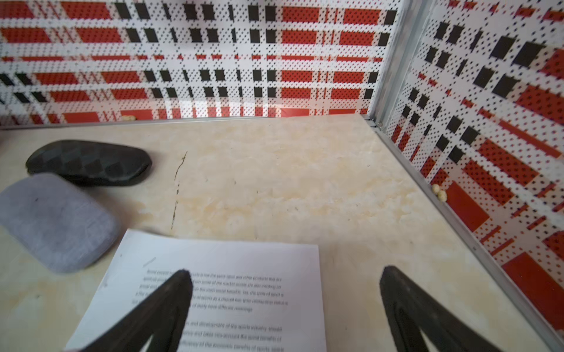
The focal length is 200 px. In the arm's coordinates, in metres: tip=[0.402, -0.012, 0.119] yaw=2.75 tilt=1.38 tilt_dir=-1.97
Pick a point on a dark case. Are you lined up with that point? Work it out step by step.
Dark case: at (87, 163)
Where the gripper would land if lowered vertically: below the picture
Gap right in the picture ≈ -0.270 m
Gap up in the picture ≈ 0.173 m
Picture right, in the arm's axes = (cos(yaw), sin(yaw)) = (cos(2.75), sin(2.75)) = (-0.924, 0.382)
Picture up, in the arm's axes = (-sin(yaw), cos(yaw)) = (-0.382, -0.924)
Move = gap right * picture right + gap up * picture up = -0.270 * (-0.924, 0.382) + 0.173 * (-0.382, -0.924) = (0.183, -0.263) m
New position = tip + move = (0.402, -0.012) + (0.183, -0.263) = (0.585, -0.275) m
Distance to move = sqrt(0.183^2 + (-0.263)^2) = 0.320 m
Lined up (within 0.02 m)? 0.320 >= 0.02, so no
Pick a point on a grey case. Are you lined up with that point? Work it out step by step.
Grey case: at (53, 218)
Where the gripper would land if lowered vertically: below the picture
Gap right in the picture ≈ -0.240 m
Gap up in the picture ≈ 0.089 m
Picture right, in the arm's axes = (cos(yaw), sin(yaw)) = (cos(2.75), sin(2.75)) = (-0.924, 0.382)
Picture up, in the arm's axes = (-sin(yaw), cos(yaw)) = (-0.382, -0.924)
Move = gap right * picture right + gap up * picture up = -0.240 * (-0.924, 0.382) + 0.089 * (-0.382, -0.924) = (0.188, -0.174) m
New position = tip + move = (0.402, -0.012) + (0.188, -0.174) = (0.590, -0.186) m
Distance to move = sqrt(0.188^2 + (-0.174)^2) = 0.256 m
Lined up (within 0.02 m)? 0.256 >= 0.02, so no
